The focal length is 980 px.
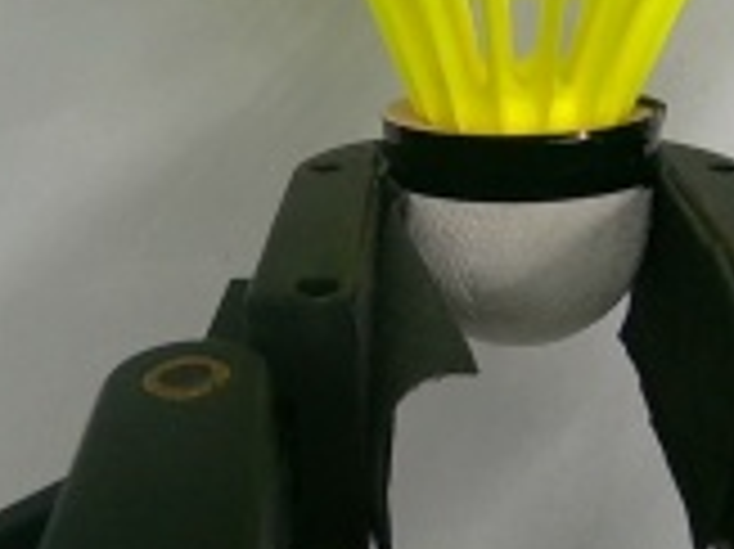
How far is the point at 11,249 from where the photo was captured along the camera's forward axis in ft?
0.436

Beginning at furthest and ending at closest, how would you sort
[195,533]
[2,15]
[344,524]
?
[2,15] → [344,524] → [195,533]

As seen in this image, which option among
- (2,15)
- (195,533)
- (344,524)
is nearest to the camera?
(195,533)

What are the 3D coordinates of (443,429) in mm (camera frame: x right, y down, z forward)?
(11, 22, 140)

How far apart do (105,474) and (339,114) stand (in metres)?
0.079

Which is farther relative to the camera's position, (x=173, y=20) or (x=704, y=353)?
(x=173, y=20)

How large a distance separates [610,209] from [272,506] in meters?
0.042

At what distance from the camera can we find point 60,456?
0.135 meters

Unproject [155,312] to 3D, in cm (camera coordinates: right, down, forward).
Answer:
(-2.8, 0.5, 13.5)

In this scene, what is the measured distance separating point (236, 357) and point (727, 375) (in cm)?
3.9

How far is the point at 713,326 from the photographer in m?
0.079

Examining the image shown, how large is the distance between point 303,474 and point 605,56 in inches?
1.74

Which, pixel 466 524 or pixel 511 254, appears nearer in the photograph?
pixel 511 254

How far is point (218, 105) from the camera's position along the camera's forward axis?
5.29 inches

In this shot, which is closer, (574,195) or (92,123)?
(574,195)

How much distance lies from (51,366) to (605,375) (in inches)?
3.04

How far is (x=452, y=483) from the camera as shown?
14.0cm

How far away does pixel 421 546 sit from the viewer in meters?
0.140

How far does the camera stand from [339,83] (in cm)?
13.6

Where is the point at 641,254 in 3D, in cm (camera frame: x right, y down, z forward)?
(2.7, -0.2, 9.4)

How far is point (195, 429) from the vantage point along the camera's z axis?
0.230 ft

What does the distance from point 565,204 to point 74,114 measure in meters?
0.074

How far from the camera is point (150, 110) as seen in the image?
5.26 inches
